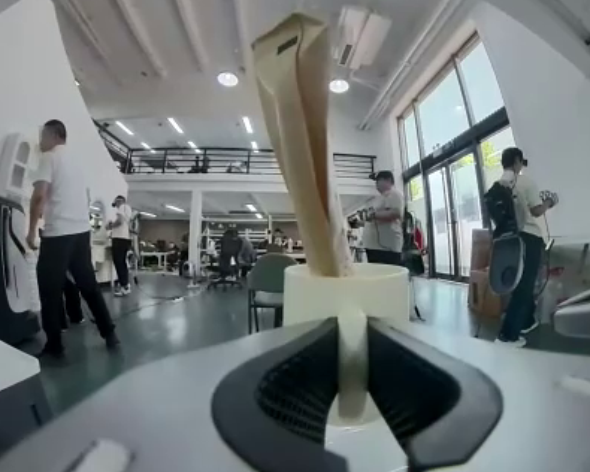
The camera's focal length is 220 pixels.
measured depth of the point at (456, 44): 2.7 metres
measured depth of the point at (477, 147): 2.8 metres
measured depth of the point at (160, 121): 7.3 metres
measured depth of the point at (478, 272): 2.0 metres
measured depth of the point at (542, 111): 1.3 metres
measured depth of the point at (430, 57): 3.3 metres
